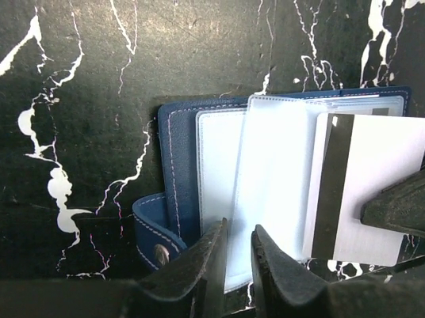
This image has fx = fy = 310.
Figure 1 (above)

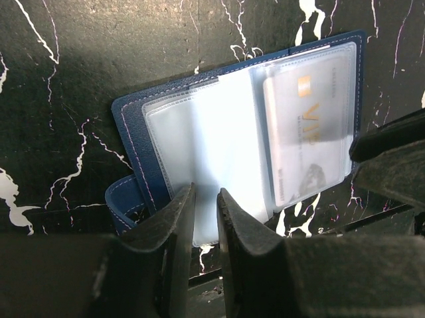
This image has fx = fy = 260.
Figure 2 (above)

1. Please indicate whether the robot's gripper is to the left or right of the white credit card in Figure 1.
Left
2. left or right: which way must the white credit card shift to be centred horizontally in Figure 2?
Left
